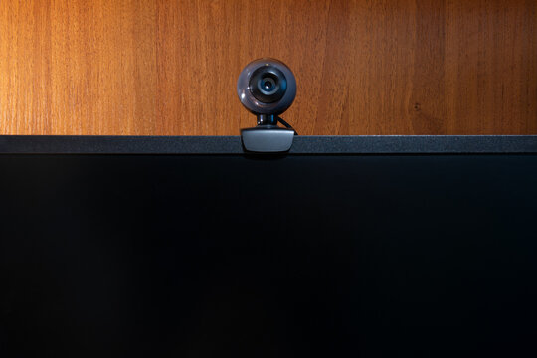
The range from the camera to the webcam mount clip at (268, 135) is 26.8 centimetres.
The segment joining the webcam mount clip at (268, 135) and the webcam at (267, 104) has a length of 5.5 centimetres.
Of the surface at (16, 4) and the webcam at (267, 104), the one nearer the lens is the webcam at (267, 104).
